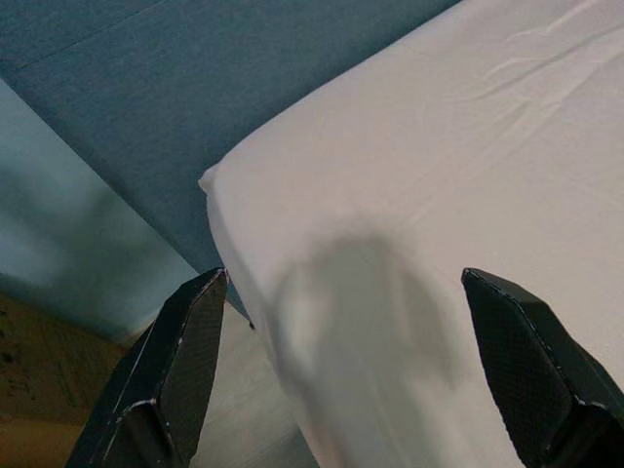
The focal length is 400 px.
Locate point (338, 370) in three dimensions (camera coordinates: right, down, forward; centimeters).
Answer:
(1.4, 7.4, 20.4)

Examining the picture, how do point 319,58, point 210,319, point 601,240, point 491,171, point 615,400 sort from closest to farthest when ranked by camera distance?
point 615,400 → point 210,319 → point 601,240 → point 491,171 → point 319,58

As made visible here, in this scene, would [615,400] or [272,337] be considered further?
[272,337]

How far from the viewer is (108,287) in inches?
31.35

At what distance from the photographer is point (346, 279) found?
0.777ft

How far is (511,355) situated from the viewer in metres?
0.085

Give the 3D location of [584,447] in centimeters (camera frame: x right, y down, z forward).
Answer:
(4.7, 3.8, 6.8)

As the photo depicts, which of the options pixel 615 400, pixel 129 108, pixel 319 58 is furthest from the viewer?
pixel 319 58

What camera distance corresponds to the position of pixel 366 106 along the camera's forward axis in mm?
344

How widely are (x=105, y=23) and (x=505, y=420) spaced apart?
1.063 ft

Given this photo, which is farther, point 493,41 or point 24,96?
point 493,41

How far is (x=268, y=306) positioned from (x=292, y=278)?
0.023 meters

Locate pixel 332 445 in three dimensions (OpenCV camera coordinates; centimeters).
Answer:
(1.0, 10.4, 18.7)

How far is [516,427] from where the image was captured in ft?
0.273

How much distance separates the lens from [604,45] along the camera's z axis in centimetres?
32.7

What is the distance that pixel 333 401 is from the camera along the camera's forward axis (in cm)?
19.7

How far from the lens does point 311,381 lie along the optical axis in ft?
0.682

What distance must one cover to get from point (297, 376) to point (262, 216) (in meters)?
0.123

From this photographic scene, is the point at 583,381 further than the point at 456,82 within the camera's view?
No

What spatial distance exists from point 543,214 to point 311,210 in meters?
0.144

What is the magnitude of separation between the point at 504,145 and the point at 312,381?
0.673ft

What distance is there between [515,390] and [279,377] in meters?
0.163

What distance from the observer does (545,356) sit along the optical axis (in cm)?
7.4
